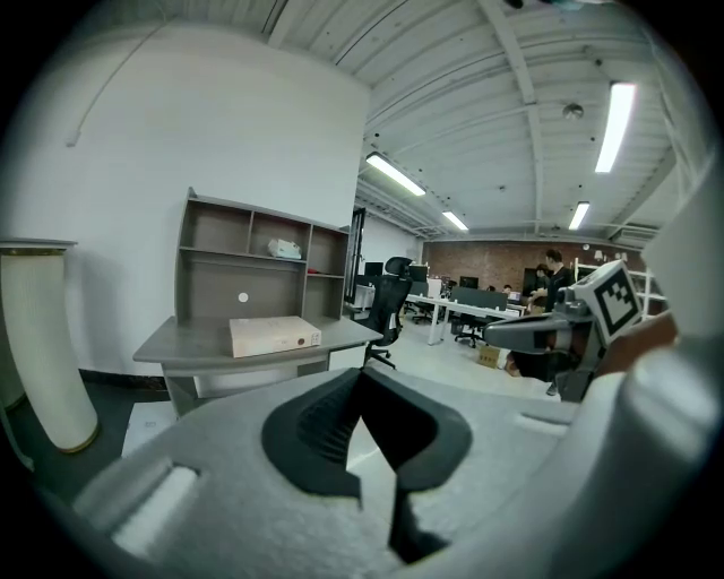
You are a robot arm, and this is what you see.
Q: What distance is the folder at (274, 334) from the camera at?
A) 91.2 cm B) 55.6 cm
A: B) 55.6 cm
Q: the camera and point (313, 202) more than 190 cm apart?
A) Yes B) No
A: B) No
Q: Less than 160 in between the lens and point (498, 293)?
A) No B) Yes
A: B) Yes
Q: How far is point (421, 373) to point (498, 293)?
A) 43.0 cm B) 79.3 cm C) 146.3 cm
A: C) 146.3 cm
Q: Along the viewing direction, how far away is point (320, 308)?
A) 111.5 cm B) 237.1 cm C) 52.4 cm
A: A) 111.5 cm
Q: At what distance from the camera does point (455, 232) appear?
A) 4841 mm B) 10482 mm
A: A) 4841 mm
